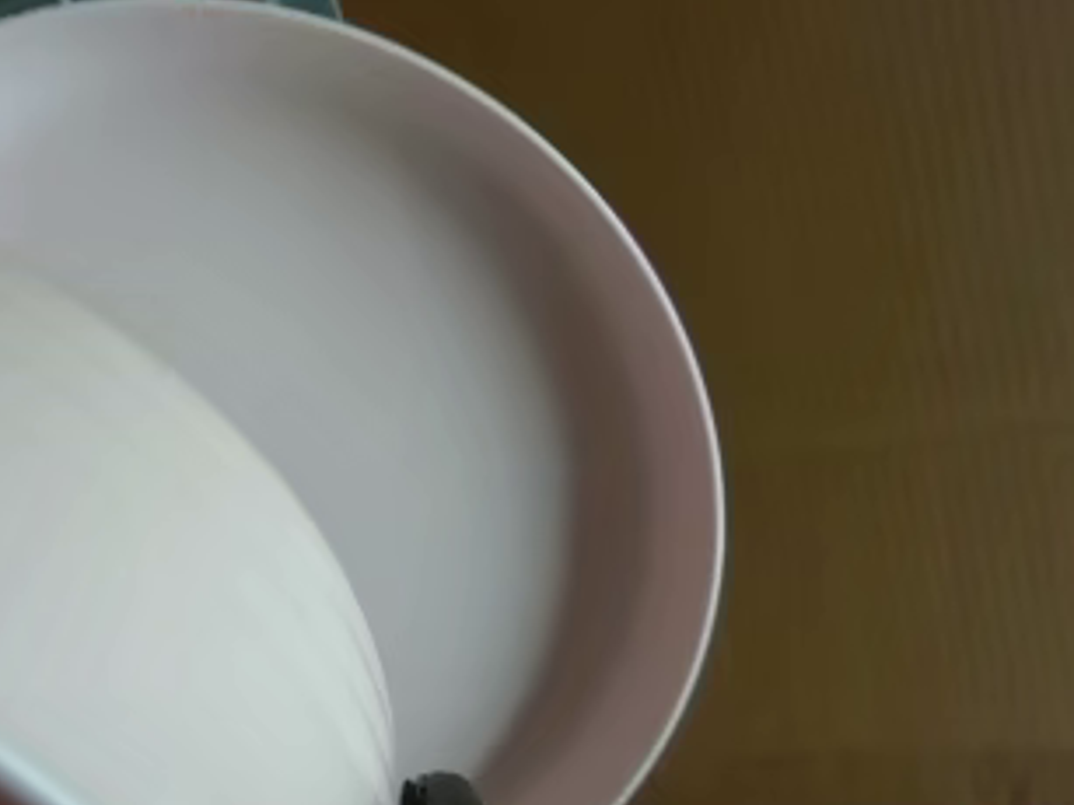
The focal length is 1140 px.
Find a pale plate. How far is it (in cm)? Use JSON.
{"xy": [232, 166], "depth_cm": 19.5}
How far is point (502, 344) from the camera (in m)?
0.204
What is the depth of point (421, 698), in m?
0.228
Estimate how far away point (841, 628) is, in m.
0.537
